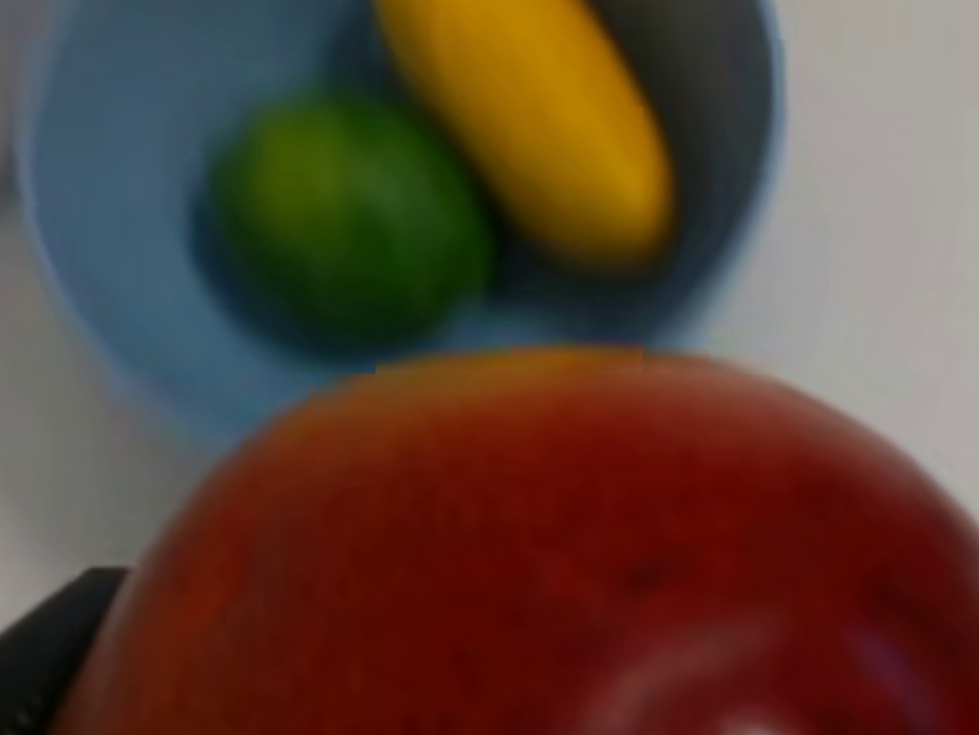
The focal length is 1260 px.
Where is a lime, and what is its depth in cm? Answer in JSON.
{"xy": [349, 216], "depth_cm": 34.5}
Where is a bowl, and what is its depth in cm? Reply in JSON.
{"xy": [115, 287], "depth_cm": 35.2}
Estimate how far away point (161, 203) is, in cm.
37.9
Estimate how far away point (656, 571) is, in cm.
7.1
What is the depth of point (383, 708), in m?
0.066
